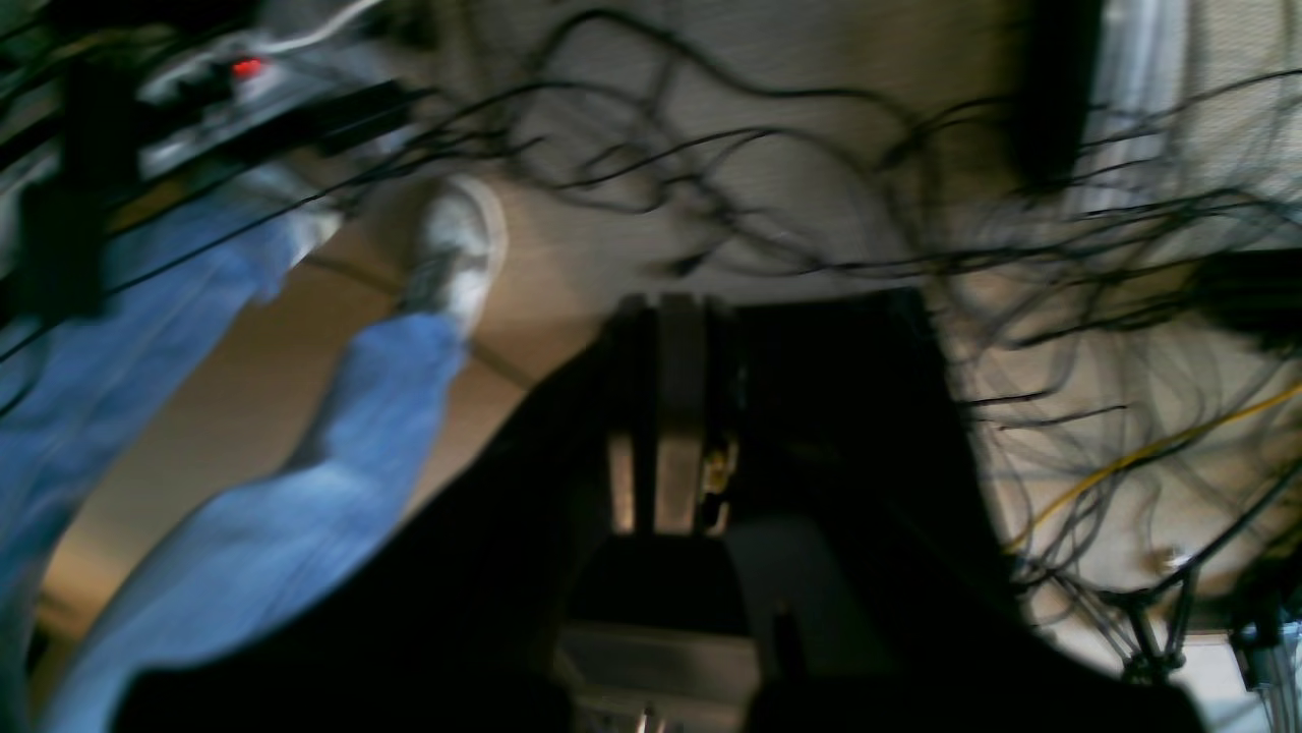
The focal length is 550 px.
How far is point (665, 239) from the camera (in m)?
0.753
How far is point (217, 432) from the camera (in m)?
1.147
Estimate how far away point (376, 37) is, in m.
0.625
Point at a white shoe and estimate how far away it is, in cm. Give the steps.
Location: (463, 225)
Edges: (434, 311), (485, 185)
Span in the image = √((485 - 434)² + (311 - 185)²) = 136 px
True span ≈ 18.8 cm
Distance = focal length · true span / span in the image = 550 · 18.8 / 136 = 76.0 cm
